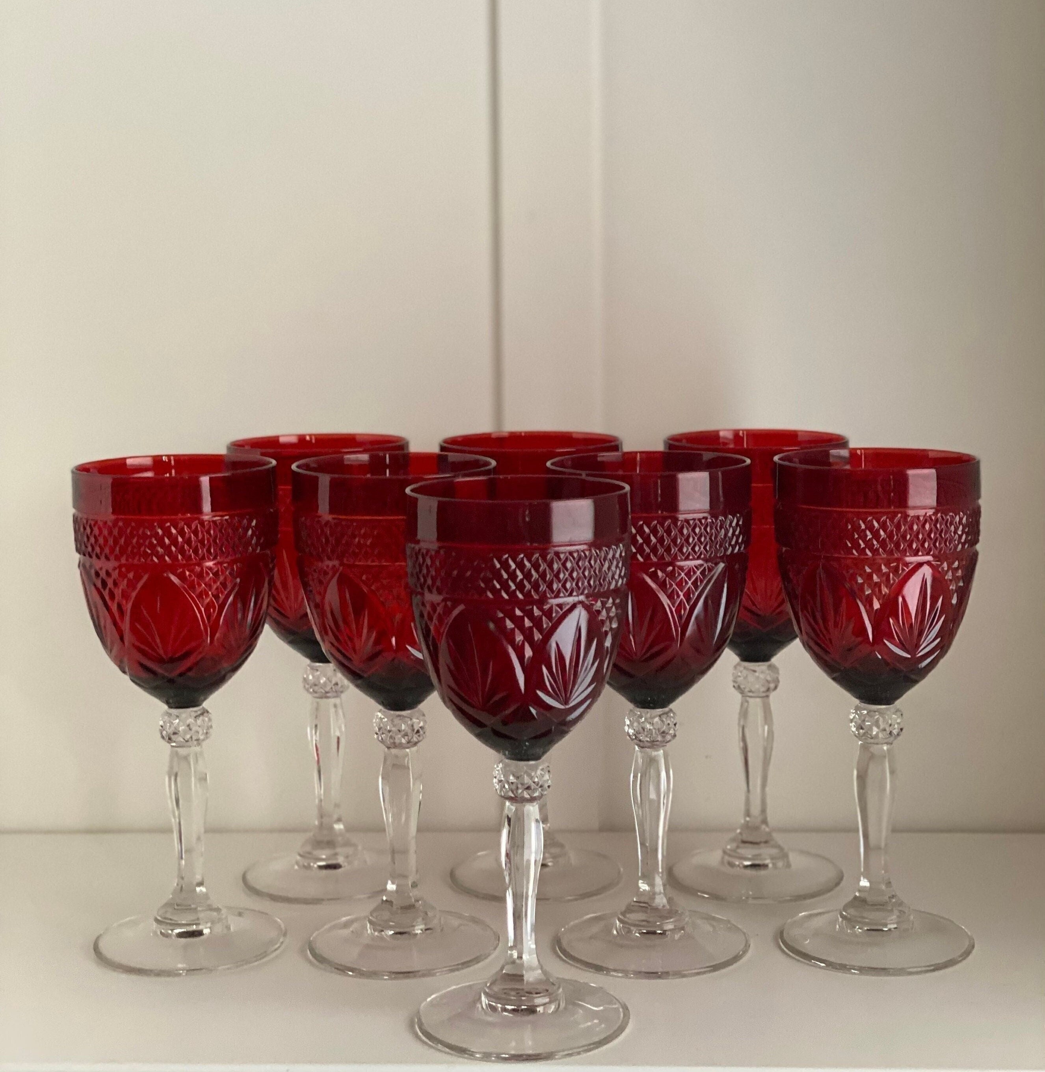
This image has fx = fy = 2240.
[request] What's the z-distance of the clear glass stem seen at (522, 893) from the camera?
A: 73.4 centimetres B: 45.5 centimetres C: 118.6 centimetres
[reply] A
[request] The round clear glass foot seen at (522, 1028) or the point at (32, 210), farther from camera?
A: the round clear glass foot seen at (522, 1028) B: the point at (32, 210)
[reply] B
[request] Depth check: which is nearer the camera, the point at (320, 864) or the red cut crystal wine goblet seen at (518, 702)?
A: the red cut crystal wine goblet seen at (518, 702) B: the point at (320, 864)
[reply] A
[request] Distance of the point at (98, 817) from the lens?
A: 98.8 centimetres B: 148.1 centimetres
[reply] A
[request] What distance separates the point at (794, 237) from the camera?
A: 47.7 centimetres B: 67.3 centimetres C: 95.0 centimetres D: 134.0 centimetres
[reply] C
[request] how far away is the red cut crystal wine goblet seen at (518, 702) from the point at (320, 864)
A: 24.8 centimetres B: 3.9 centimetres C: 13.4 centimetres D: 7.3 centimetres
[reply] A
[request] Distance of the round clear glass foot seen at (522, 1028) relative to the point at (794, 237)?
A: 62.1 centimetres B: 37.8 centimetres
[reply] B
